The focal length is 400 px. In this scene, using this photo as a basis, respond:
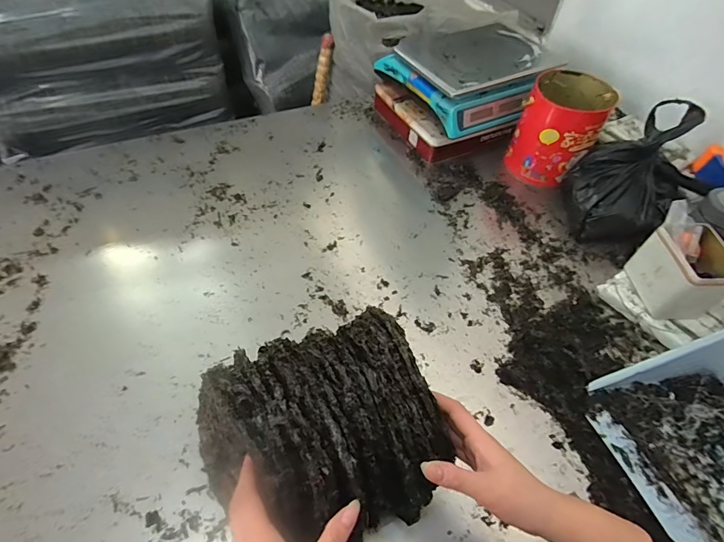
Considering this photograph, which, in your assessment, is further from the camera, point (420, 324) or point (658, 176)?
point (658, 176)

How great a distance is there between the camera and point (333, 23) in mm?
1065

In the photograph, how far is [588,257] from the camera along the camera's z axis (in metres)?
0.760

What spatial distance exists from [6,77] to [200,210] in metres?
0.832

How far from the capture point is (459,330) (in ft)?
2.169

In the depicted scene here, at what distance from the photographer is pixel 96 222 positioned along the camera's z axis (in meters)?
0.753

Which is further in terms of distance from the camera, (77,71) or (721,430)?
(77,71)

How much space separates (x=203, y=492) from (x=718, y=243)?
0.816m

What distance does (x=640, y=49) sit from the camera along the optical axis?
104.1 cm

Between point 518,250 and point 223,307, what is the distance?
0.547 metres

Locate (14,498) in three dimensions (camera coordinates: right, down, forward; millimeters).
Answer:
(-416, 273, 481)

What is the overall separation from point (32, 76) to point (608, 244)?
1525mm

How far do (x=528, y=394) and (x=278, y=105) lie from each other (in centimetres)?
127.3

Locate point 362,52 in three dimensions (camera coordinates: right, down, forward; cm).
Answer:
(0.2, -59.2, 109.5)

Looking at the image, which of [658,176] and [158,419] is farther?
[658,176]

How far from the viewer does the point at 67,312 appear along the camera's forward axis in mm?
640

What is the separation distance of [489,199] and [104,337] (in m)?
0.748

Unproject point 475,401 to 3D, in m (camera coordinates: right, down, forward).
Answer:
(0.165, 0.190, 0.584)

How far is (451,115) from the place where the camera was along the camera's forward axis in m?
0.815

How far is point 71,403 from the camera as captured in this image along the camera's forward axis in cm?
55.0

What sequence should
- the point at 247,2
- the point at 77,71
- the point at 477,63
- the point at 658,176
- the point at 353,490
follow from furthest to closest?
the point at 247,2, the point at 77,71, the point at 477,63, the point at 658,176, the point at 353,490

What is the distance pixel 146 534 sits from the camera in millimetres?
465

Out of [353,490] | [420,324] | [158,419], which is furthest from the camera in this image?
[420,324]
